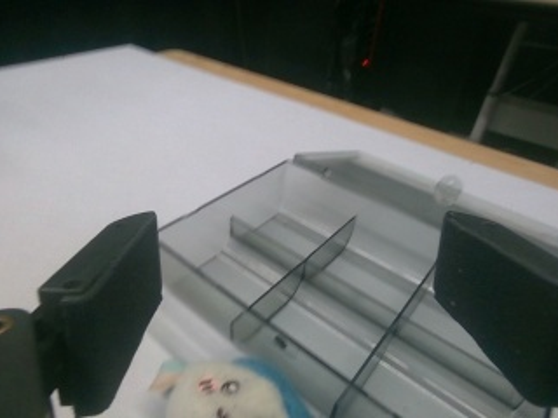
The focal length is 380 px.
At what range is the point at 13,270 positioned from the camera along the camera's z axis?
21.8 centimetres

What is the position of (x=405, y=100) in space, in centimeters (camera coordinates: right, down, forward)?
(65.6, -56.9, 201.7)

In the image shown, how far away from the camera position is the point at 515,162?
428mm

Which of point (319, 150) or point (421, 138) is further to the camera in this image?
point (421, 138)

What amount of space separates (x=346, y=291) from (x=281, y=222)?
0.233 feet

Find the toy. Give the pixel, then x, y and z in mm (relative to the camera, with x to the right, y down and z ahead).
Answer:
(225, 394), at (-24, 84, 169)

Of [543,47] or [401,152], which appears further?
[543,47]

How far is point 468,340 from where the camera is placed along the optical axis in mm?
214

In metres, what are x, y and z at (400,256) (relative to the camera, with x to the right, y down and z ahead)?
(0.080, 0.032, 0.256)

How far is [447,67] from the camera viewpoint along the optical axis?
1794 millimetres

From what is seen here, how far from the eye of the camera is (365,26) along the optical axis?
1949mm

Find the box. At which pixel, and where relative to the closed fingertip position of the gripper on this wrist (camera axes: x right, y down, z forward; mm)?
[323,262], offset (26, 27, 129)

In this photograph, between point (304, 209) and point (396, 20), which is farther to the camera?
point (396, 20)

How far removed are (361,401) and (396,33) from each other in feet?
6.878

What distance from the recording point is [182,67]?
0.553m

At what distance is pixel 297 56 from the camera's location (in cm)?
188.7

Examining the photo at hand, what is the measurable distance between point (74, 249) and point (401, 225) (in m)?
0.210

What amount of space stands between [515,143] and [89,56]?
5.533ft

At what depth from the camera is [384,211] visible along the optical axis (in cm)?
24.5
